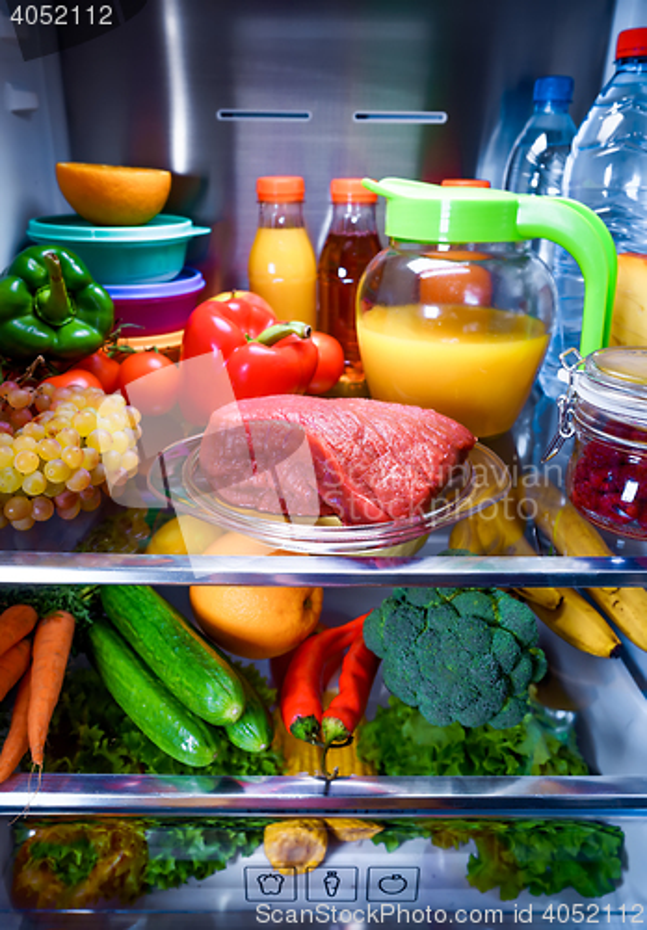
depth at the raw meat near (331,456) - 55.6 centimeters
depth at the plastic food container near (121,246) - 75.5 centimeters
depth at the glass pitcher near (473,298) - 63.3 centimeters
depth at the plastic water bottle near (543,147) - 81.1 centimeters
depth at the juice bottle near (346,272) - 83.3 centimeters
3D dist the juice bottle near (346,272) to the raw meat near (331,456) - 32.5 centimeters
